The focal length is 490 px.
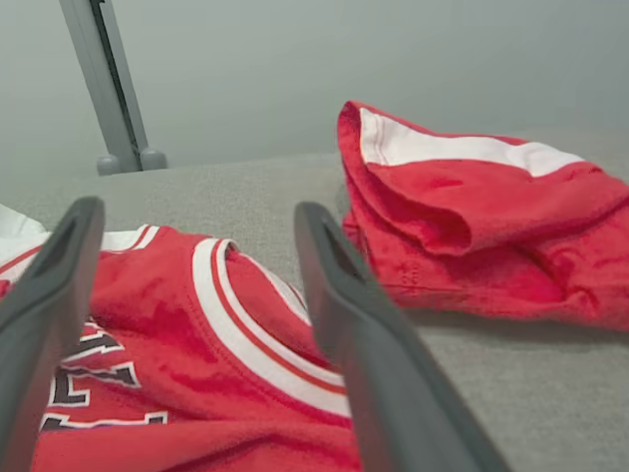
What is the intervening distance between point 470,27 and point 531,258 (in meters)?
0.50

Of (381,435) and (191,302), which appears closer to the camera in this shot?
(381,435)

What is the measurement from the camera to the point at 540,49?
2.278 ft

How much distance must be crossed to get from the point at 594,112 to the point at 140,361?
0.74 meters

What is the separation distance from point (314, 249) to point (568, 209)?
212 millimetres

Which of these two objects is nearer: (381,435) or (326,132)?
(381,435)

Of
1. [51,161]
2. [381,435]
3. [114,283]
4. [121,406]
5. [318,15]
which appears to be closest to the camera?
[381,435]

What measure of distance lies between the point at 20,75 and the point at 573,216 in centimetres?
70.5

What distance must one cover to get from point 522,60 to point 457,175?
48.6 centimetres

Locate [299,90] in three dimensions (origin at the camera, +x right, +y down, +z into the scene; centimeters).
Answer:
(-2.1, -21.0, 70.7)

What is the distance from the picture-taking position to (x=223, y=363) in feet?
0.74

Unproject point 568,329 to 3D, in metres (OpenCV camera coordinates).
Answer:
(0.119, 0.044, 0.270)

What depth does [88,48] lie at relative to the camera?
63.7 centimetres

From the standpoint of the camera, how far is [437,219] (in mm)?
254

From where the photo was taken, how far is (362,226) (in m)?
0.28

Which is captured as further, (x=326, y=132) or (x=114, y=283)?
(x=326, y=132)

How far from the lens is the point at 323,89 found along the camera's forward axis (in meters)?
0.71

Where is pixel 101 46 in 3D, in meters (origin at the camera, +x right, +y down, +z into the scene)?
(-0.301, -0.271, 0.642)

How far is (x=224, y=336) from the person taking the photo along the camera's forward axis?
0.756 feet

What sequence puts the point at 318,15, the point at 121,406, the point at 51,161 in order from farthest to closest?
1. the point at 51,161
2. the point at 318,15
3. the point at 121,406

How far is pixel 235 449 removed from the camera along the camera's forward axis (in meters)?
0.19

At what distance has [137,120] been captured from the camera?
719 mm

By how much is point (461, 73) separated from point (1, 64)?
65.6cm
